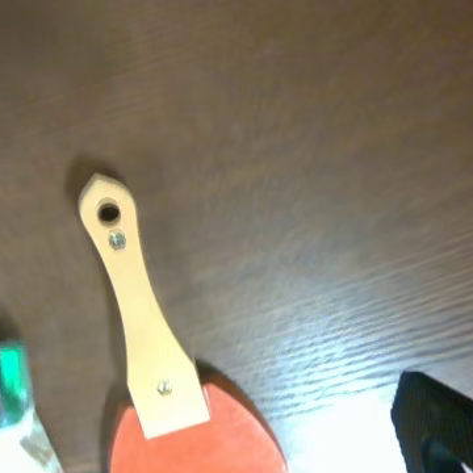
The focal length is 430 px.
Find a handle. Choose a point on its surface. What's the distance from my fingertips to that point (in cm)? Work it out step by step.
Where the fingertips would meet: pixel (184, 391), depth ≈ 9.5 cm
Handle: pixel (164, 385), depth ≈ 22.6 cm
Forward = object depth − fingertip depth = 22.6 − 9.5 = 13.1 cm
Right of the fingertips ≈ -1.1 cm
Down from the fingertips ≈ 4.5 cm
Distance = √(forward² + right² + down²) = √(13.1² + (-1.1)² + 4.5²) = 13.9 cm
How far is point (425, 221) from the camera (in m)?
0.226
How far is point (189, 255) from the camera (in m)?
0.220
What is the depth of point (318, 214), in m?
0.221
